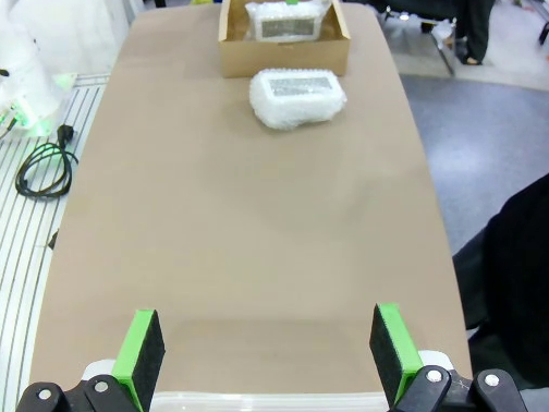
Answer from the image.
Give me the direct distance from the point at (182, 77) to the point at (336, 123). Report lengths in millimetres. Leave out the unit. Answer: 317
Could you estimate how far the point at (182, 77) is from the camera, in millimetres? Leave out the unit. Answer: 747
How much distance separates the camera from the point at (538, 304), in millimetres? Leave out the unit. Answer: 513
